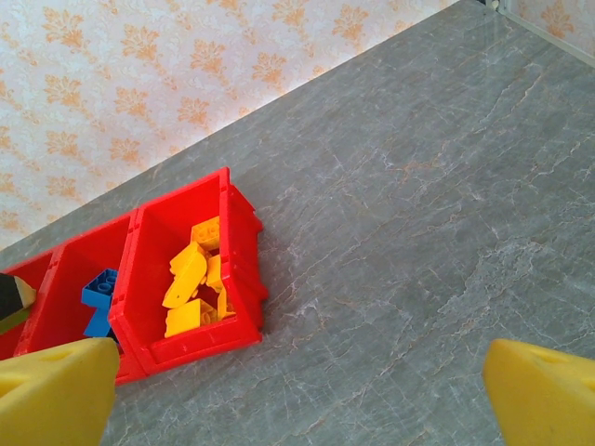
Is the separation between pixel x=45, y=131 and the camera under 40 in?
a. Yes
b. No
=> a
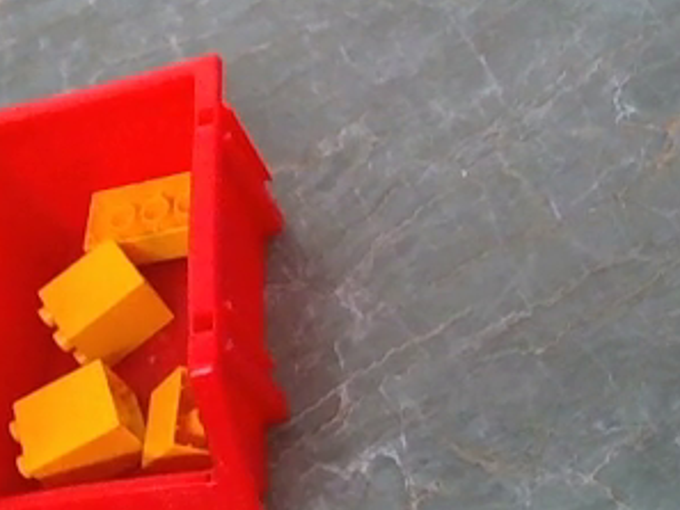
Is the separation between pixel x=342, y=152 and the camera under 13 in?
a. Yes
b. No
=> b
